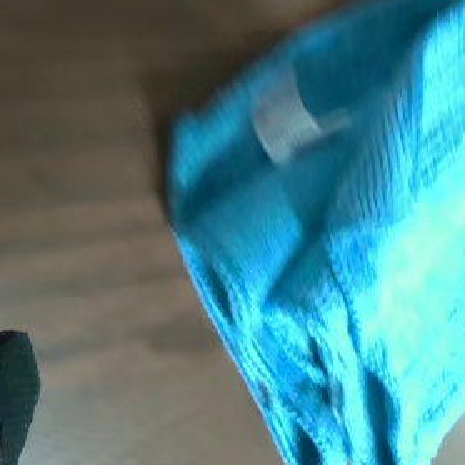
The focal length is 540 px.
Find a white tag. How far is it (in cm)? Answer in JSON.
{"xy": [287, 129], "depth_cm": 15.2}
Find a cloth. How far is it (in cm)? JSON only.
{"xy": [365, 245], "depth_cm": 13.3}
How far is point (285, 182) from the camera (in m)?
0.140
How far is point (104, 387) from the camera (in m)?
0.134
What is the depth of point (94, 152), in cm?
12.9
